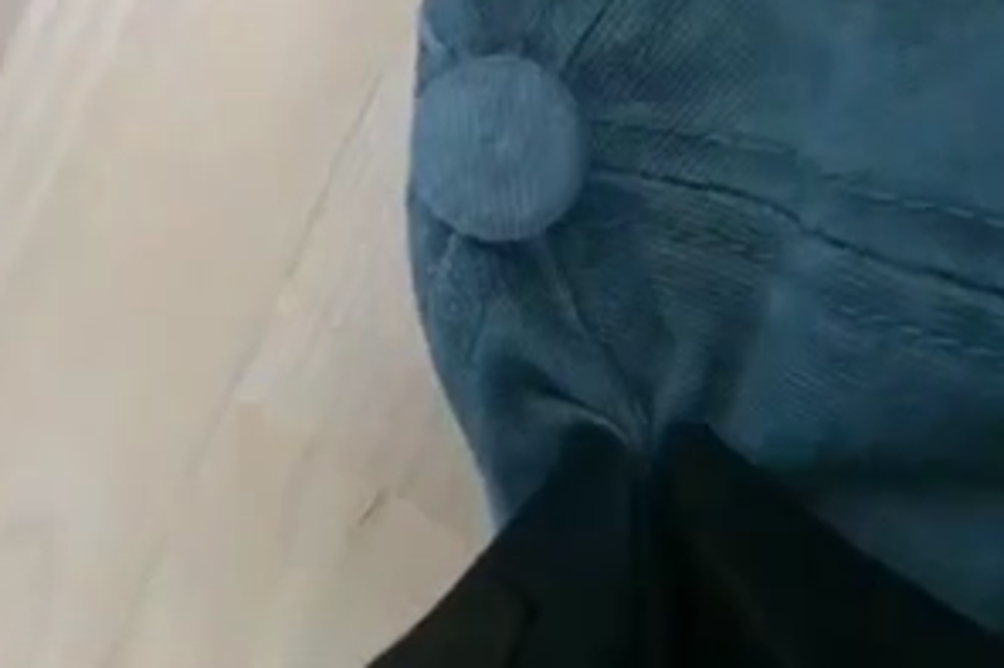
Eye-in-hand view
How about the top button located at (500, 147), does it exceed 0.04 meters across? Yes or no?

no

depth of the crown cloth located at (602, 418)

about 10.7 centimeters

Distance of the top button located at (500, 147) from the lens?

about 10.8 centimeters

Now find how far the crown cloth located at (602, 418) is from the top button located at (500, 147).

about 2.8 centimeters

